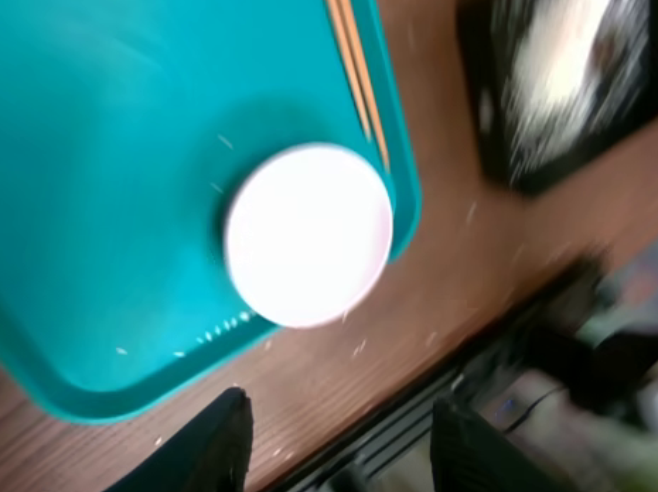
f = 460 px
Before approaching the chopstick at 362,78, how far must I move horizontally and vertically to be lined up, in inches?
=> 0.6 inches right, 1.4 inches up
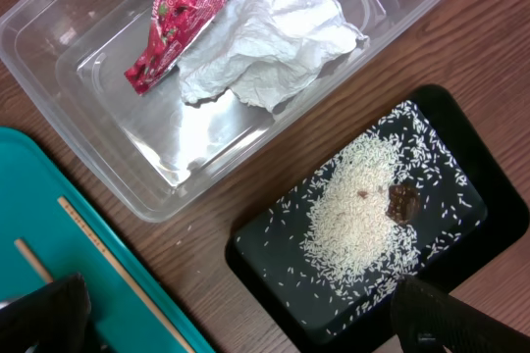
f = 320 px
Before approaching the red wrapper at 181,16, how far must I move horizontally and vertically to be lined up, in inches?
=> 2.1 inches left, 3.3 inches up
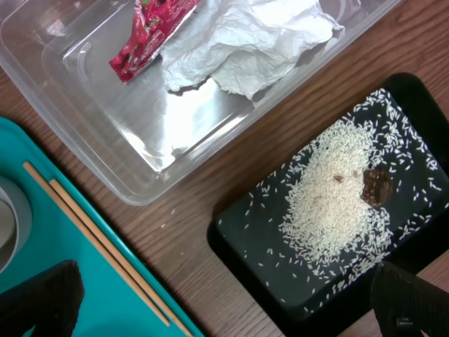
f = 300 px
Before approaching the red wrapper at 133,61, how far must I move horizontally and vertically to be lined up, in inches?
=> 3.6 inches left, 1.7 inches up
